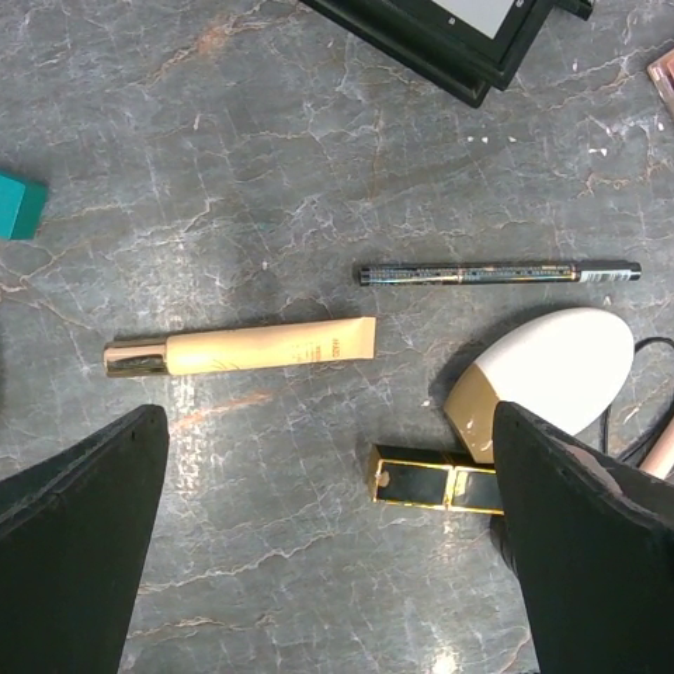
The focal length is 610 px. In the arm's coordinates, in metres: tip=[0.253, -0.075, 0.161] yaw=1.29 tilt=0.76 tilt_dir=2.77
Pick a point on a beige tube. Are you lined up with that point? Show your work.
Beige tube: at (332, 340)
Going straight down, the gripper lands at: (306, 343)
Offset right in the image ≈ 0.011 m
Offset up in the image ≈ 0.001 m
Image right, in the arm's axes = (cos(yaw), sin(yaw)) = (cos(1.29), sin(1.29)) = (0.277, 0.961)
Image up, in the arm's axes = (-sin(yaw), cos(yaw)) = (-0.961, 0.277)
Move = offset right × image right + offset up × image up = 0.011 × (0.277, 0.961) + 0.001 × (-0.961, 0.277) = (0.002, 0.011) m
New position = tip + move = (0.253, -0.075) + (0.002, 0.011) = (0.255, -0.064) m
Distance to move = √(0.002² + 0.011²) = 0.011 m
Lined up (within 0.02 m)? 0.011 < 0.02, so yes
